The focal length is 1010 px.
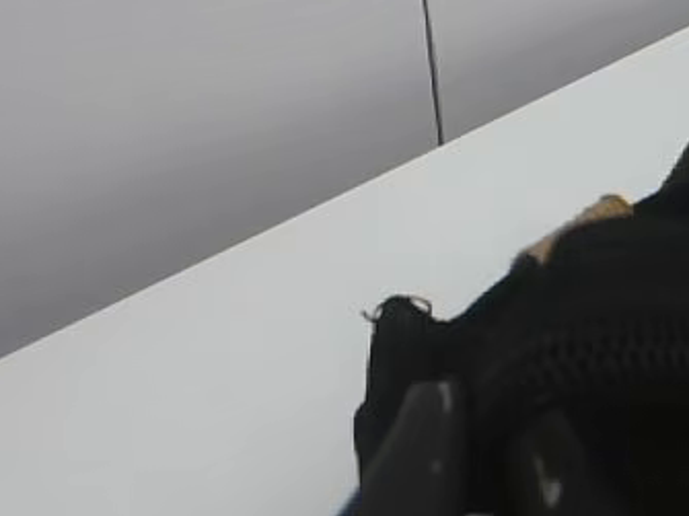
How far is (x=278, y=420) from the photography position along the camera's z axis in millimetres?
430

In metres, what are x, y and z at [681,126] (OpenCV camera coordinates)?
(0.193, -0.075, 0.558)

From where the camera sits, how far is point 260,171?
63.4 cm

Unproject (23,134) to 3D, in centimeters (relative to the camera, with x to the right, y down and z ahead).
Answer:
(-16.5, -6.5, 54.7)

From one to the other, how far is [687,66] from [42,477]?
0.435 metres

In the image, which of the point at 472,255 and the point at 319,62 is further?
the point at 319,62

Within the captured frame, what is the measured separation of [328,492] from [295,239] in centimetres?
17.1

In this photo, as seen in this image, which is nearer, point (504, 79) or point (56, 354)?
point (56, 354)

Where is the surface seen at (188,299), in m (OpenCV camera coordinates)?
(-0.075, 0.020, 0.509)

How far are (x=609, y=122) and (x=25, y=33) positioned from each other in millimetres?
318

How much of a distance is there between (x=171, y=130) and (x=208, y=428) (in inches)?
8.53

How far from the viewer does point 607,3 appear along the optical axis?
0.734 metres

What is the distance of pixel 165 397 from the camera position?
45.3cm

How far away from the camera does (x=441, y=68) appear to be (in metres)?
0.677

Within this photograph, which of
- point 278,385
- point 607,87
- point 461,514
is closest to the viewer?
point 461,514

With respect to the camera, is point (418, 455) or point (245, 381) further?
point (245, 381)

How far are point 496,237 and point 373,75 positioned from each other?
0.622ft

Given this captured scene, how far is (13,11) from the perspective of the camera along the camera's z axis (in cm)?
51.5

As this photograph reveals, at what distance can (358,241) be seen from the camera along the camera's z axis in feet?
1.712

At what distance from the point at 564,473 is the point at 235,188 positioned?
21.52 inches

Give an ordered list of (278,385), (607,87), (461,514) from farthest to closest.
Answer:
(607,87) → (278,385) → (461,514)

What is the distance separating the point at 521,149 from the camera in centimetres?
56.7

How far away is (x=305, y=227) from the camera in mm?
540
